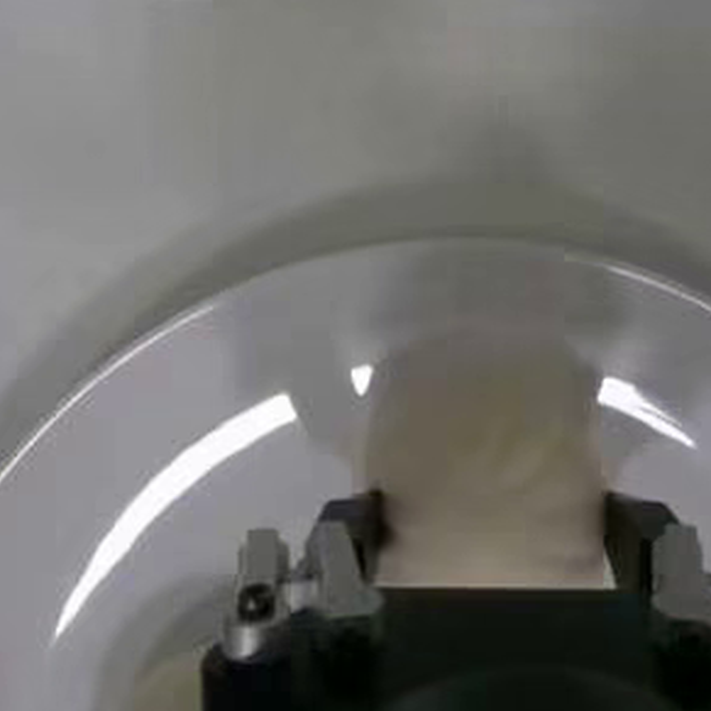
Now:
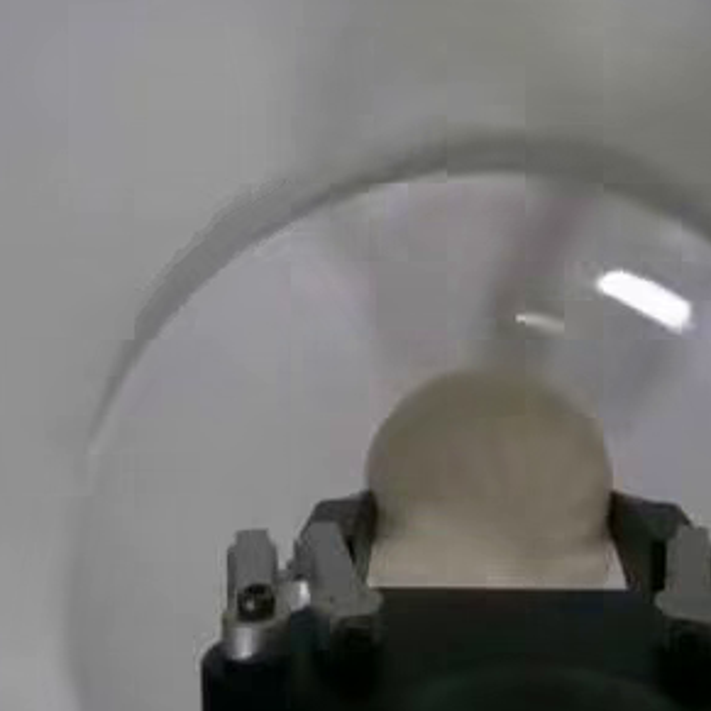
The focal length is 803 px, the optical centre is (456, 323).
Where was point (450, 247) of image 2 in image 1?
[307, 359]
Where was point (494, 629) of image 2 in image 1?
on the gripper
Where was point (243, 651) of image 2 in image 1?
on the gripper
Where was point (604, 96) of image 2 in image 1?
[471, 108]
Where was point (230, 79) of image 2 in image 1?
out of view
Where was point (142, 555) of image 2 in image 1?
out of view
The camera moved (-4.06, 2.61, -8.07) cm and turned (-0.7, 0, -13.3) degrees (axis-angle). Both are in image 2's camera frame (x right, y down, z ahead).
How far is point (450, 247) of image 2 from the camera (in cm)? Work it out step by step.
Same point in image 1: (307, 359)
Lens distortion: small
Corrected for the turn = (307, 359) rotated by (0.7, 0, 13.3) degrees = (304, 314)
Shift in x = 304 - 450 = -146 px
Pixels from centre = 304 - 456 = -152 px
Depth = (focal length * move right - pixels from centre * move ahead) / shift = (803 * (-4.06) - (-152) * (-8.07)) / (-146) = (-3260.18 - 1226.64) / (-146) = -4486.82 / (-146) = 30.7 cm
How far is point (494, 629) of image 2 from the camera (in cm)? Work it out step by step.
Same point in image 1: it moves with the camera, so can't triangulate
Depth by eye: about 15.1 cm
